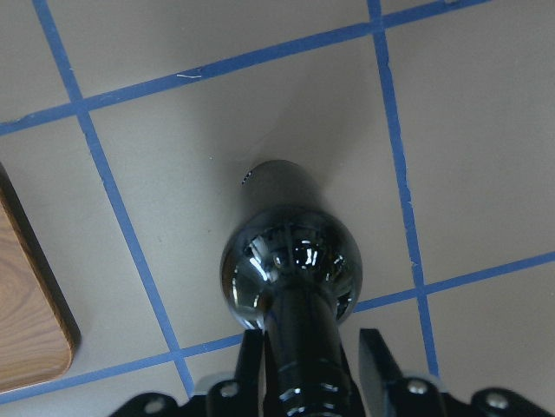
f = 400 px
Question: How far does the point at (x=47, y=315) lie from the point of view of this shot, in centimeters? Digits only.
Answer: 36.5

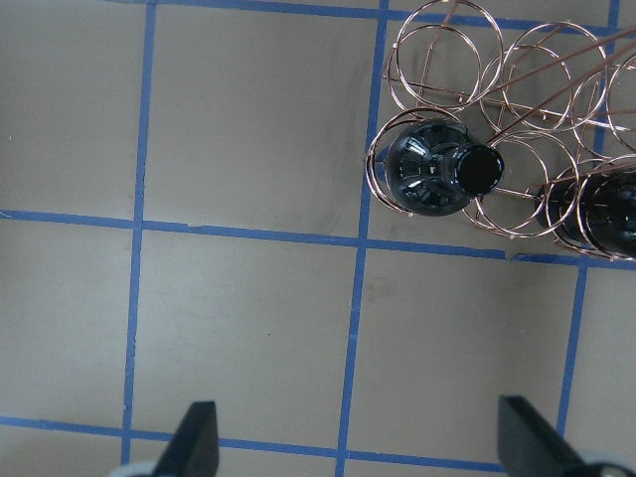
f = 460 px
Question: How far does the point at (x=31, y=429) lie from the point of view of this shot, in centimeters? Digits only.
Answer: 52.6

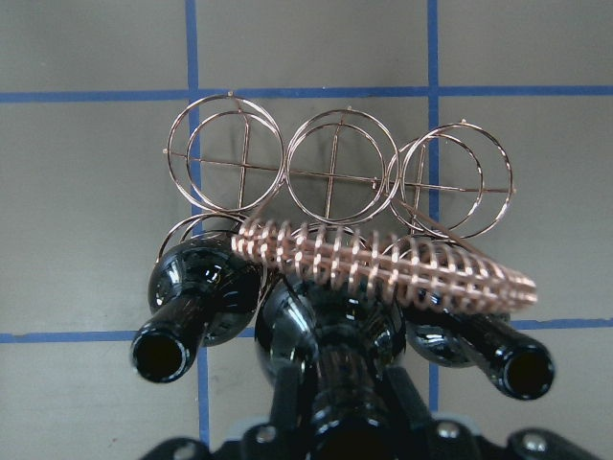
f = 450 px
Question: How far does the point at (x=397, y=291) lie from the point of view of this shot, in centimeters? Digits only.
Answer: 17.7

